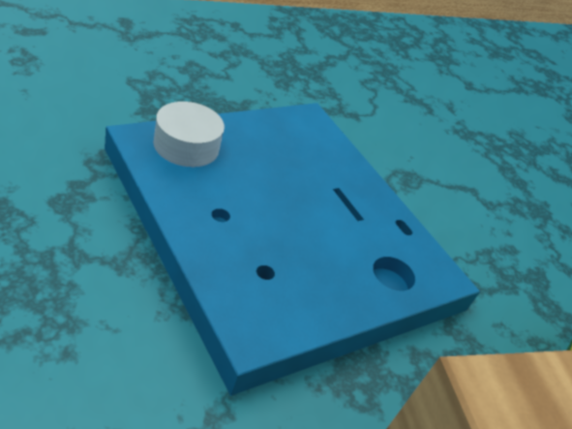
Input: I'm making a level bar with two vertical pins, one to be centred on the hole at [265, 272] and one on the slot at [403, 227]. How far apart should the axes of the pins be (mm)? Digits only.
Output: 86
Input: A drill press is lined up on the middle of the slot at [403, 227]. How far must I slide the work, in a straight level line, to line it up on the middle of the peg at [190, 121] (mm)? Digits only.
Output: 121
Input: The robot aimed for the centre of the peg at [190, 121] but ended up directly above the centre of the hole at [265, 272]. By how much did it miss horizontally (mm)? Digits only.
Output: 91
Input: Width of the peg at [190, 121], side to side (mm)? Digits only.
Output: 34
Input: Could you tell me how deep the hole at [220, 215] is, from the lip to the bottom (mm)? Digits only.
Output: 6
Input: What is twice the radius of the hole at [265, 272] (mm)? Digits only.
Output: 9
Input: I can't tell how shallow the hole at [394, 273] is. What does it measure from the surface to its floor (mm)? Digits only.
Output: 9
